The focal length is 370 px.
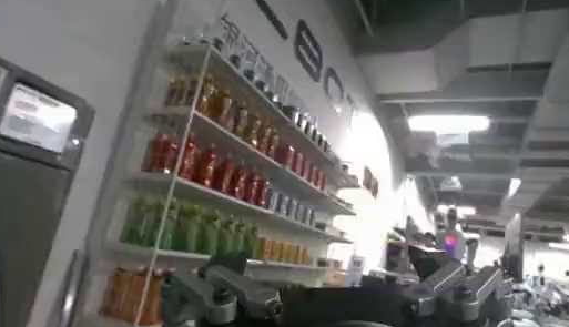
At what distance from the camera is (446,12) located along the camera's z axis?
4.368 m

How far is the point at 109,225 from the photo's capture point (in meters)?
1.605

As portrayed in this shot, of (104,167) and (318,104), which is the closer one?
(104,167)

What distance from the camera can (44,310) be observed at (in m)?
1.459

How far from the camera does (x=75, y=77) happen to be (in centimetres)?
156.6

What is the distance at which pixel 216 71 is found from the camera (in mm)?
1862

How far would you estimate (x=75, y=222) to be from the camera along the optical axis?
1572 mm

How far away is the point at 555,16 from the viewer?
3849mm

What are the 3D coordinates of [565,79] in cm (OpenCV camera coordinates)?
(339.2, -102.1, 415.6)

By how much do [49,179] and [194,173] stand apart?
116.8 centimetres

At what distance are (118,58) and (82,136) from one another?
1.200 metres

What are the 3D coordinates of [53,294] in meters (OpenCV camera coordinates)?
(-0.897, 0.511, 1.491)

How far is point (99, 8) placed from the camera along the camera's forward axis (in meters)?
1.649

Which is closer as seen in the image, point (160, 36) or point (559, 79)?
point (160, 36)

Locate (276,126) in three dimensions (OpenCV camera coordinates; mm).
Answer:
(-46, -241, 2455)

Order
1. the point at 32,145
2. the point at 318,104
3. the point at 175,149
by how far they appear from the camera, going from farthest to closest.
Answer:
the point at 318,104 > the point at 175,149 > the point at 32,145

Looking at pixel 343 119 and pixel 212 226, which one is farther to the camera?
pixel 343 119

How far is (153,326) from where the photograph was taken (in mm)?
1542

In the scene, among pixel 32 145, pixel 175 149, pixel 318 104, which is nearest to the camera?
pixel 32 145

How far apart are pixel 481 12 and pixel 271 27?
9.155 ft

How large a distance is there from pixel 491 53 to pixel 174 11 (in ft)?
14.431

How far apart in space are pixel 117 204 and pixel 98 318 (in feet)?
1.508

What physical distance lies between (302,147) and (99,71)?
59.11 inches
